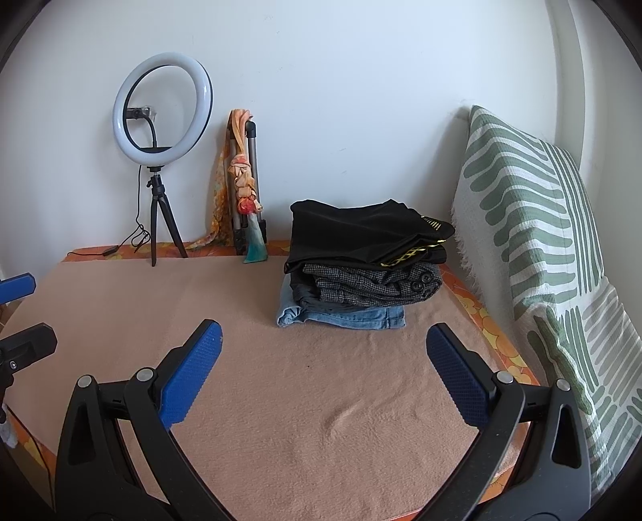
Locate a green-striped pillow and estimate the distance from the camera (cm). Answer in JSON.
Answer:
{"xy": [534, 241], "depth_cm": 36.7}

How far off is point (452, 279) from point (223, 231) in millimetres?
562

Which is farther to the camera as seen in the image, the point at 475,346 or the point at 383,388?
the point at 475,346

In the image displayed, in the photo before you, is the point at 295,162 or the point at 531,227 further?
the point at 295,162

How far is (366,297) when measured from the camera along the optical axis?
1.157 feet

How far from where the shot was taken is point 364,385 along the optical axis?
28.9 cm

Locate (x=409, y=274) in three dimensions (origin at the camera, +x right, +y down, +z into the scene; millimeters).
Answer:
(122, 30, 331)

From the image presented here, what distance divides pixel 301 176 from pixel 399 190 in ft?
0.843

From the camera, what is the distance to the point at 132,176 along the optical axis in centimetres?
49.6

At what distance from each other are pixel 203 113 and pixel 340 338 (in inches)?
18.72

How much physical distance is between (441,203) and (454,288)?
0.904 feet

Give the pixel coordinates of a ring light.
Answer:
(163, 110)

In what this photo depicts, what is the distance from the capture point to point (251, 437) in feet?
0.706

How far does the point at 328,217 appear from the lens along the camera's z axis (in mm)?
447

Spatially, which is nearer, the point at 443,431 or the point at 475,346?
the point at 443,431

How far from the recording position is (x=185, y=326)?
35.4 cm

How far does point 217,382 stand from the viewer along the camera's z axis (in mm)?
275

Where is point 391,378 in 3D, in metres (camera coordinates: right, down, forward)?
(0.095, 0.171, 0.299)

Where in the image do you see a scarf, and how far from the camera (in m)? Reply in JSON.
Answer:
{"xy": [241, 180], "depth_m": 0.454}

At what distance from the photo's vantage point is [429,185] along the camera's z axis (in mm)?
616

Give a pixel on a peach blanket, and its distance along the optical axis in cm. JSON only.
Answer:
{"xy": [321, 401], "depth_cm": 26.7}
